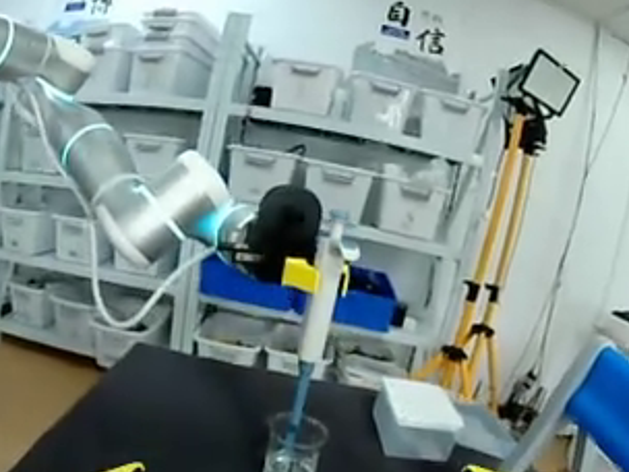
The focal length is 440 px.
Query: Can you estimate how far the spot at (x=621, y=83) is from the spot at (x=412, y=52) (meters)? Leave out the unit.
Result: 1.446
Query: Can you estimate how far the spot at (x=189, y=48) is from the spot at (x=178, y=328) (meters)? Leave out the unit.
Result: 1.303
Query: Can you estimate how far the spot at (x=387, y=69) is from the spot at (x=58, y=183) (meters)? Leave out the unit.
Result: 1.791
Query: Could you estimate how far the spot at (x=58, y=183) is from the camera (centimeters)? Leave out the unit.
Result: 186.8
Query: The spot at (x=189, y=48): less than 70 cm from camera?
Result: Nope
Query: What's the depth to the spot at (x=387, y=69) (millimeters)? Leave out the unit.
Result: 2272
